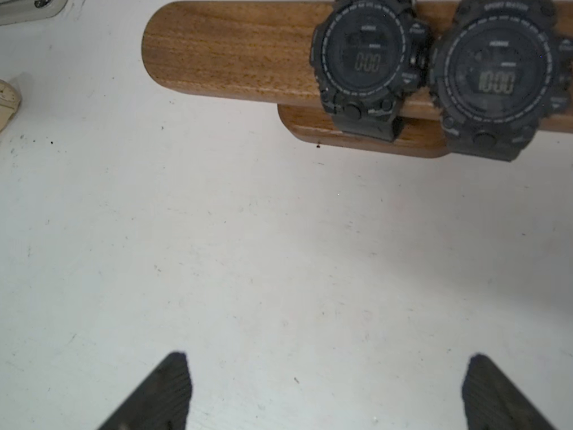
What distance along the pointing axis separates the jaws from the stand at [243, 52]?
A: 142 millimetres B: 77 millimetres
A
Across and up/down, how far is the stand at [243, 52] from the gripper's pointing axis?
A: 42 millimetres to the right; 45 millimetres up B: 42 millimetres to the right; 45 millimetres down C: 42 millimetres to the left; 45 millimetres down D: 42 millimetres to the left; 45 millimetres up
D
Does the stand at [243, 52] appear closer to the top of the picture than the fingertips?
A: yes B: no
A
